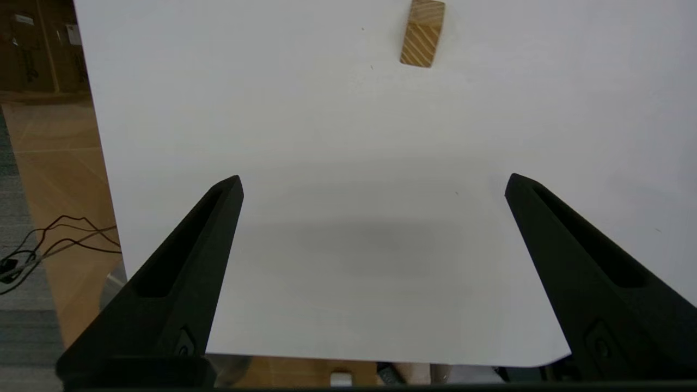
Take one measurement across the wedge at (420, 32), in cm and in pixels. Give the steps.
Physical span ≈ 2.5 cm
Edge pixels: (406, 29), (439, 36)
Apparent span = sqrt((439 - 406)^2 + (36 - 29)^2) = 34 px
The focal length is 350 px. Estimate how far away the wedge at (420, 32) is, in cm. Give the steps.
Depth = focal length * physical span / apparent span = 350 * 2.5 / 34 = 25.7 cm
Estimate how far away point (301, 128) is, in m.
0.297
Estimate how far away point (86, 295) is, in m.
1.264
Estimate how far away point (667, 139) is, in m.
0.265
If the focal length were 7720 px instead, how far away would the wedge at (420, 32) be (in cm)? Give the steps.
Depth = focal length * physical span / apparent span = 7720 * 2.5 / 34 = 567.6 cm
